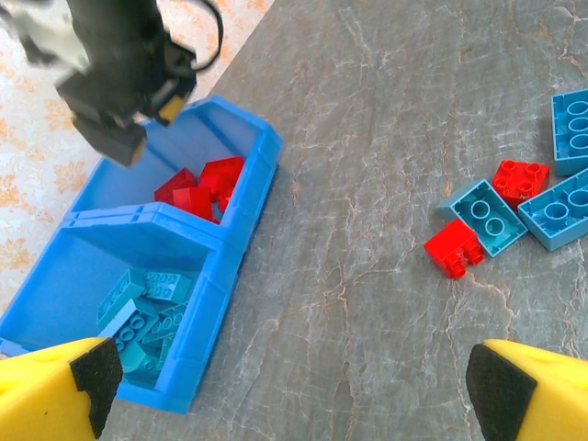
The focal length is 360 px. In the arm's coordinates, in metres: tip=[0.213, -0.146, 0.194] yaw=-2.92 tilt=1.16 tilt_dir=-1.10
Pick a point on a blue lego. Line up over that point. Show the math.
Blue lego: at (474, 202)
Spot straight below the gripper: (447, 433)
Offset right in the picture ≈ 0.059 m
Offset up in the picture ≈ 0.139 m
Picture right, in the arm's axes = (cos(yaw), sin(yaw)) = (cos(-2.92), sin(-2.92)) = (-0.976, -0.220)
Picture up, in the arm's axes = (-sin(yaw), cos(yaw)) = (0.220, -0.976)
Move = offset right × picture right + offset up × picture up = 0.059 × (-0.976, -0.220) + 0.139 × (0.220, -0.976) = (-0.027, -0.149) m
New position = tip + move = (0.213, -0.146) + (-0.027, -0.149) = (0.186, -0.295) m
Length of the move = √((-0.027)² + (-0.149)²) = 0.151 m
Already lined up (within 0.02 m)? 0.151 ≥ 0.02, so no
